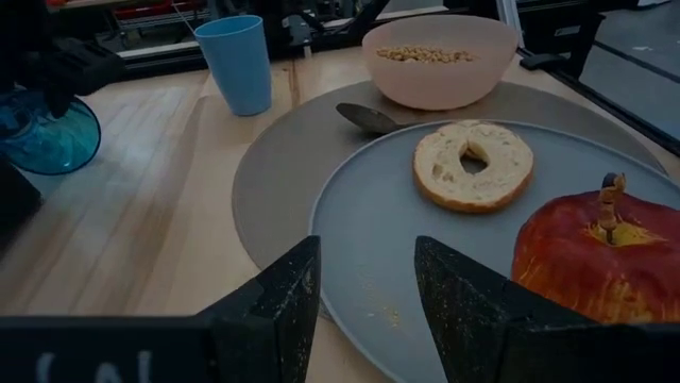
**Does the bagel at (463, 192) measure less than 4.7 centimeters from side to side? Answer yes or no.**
No.

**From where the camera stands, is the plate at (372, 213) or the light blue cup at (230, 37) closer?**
plate

